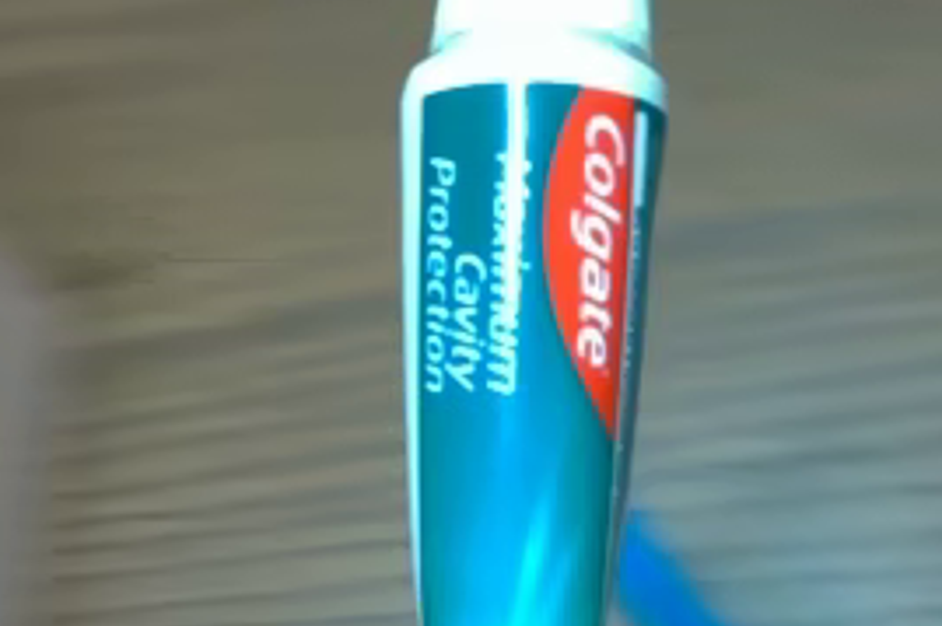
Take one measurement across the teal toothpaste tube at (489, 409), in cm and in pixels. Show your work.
Actual size: about 1.6 cm
Opposite edges: (407, 409), (632, 409)
Apparent size = 632 - 407 = 225 px
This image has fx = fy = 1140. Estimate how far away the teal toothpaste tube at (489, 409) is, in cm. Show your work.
Depth = focal length * actual size / apparent size = 1140 * 1.6 / 225 = 8.1 cm
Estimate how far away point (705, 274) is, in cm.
28.2
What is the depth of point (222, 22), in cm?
34.8
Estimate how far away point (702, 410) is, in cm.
26.8
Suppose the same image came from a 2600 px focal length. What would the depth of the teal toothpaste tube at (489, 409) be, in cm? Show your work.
Depth = focal length * actual size / apparent size = 2600 * 1.6 / 225 = 18.5 cm
